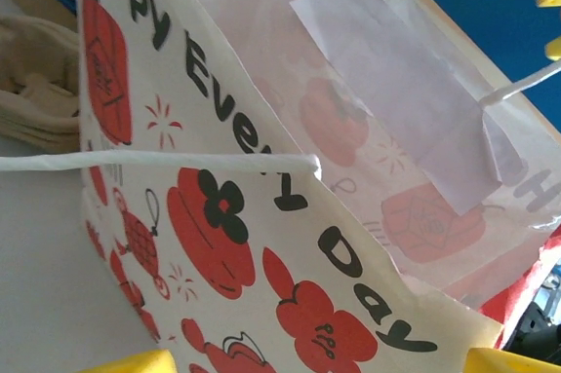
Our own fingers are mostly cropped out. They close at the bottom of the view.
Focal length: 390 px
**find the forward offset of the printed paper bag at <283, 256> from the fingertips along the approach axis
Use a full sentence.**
For the fingertips to be even with the printed paper bag at <283, 256>, the arm must advance 0.038 m.

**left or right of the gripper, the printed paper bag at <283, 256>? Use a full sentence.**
With the gripper as reference, the printed paper bag at <283, 256> sits to the left.

